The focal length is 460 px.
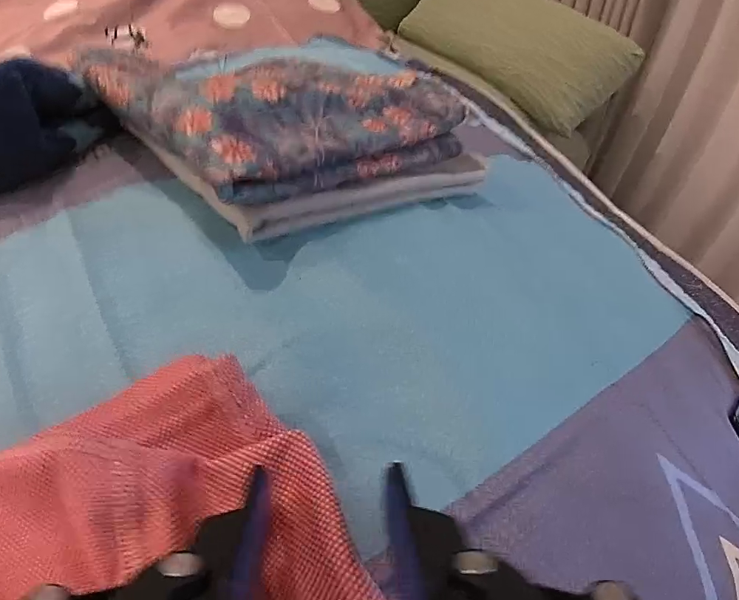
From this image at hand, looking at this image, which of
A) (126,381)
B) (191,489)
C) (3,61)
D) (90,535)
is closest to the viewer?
(90,535)

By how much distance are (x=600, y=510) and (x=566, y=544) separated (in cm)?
2.7

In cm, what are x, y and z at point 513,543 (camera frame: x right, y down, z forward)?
(5.6, 8.9, 14.7)

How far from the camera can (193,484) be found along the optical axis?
0.386 ft

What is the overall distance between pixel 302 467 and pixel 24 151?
10.81 inches

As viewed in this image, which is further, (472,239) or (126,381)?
(472,239)

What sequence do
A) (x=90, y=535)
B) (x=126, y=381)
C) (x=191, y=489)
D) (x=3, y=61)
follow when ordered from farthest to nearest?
(x=3, y=61), (x=126, y=381), (x=191, y=489), (x=90, y=535)

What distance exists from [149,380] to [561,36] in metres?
0.950

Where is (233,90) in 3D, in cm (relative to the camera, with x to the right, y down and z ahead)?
(-7.2, -11.9, 22.7)

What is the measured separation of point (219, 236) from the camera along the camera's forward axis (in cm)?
23.0

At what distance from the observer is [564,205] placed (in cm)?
43.4

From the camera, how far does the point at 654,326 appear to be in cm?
33.3

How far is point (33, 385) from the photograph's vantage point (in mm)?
152

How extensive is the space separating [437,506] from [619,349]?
0.186 m

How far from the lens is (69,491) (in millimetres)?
97

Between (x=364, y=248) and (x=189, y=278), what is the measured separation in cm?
9.4

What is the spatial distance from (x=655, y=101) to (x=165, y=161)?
1.048 meters

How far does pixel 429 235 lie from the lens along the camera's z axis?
0.275 m

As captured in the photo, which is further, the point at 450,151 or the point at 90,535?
the point at 450,151

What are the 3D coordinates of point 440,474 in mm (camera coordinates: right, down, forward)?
(28, 65, 162)

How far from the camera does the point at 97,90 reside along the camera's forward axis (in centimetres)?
26.8

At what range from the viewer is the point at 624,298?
33.8 cm
